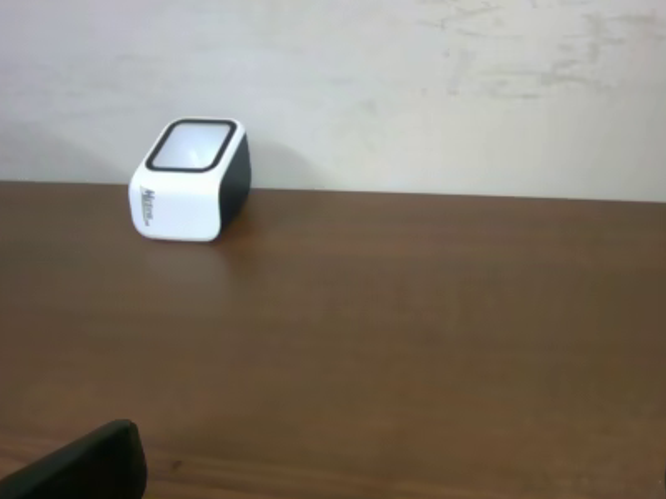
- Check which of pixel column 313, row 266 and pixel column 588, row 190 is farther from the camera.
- Pixel column 588, row 190
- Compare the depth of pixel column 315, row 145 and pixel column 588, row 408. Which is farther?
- Pixel column 315, row 145
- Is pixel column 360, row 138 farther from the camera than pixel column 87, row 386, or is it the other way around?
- Pixel column 360, row 138
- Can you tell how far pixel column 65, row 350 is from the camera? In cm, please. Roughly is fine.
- 41 cm
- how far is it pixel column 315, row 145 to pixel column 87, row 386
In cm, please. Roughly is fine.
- 36 cm
